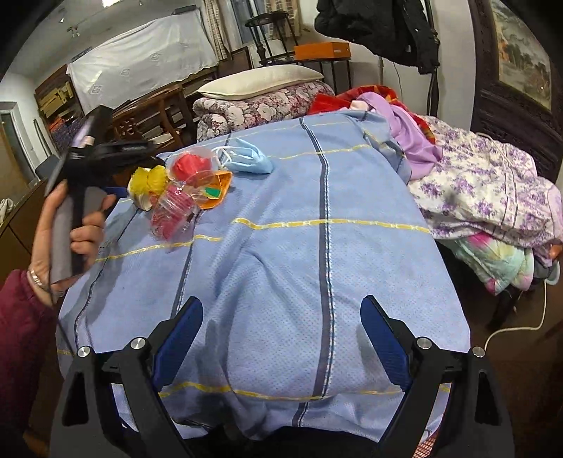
Of the surface at (146, 310) and the surface at (283, 132), the one sitting further away is the surface at (283, 132).
Of the surface at (427, 297) and the surface at (218, 246), the one sitting further away is the surface at (218, 246).
Of the surface at (203, 395) and the bedspread at pixel (281, 267), the one sitting further away is the bedspread at pixel (281, 267).
In camera coordinates, the surface at (429, 311) has a depth of 12.4 cm.
Measured point to point, the bedspread at pixel (281, 267) and the surface at (218, 246) are 6.1 cm apart.
In this image, the depth of the surface at (455, 334) is roughly 10.7 cm.
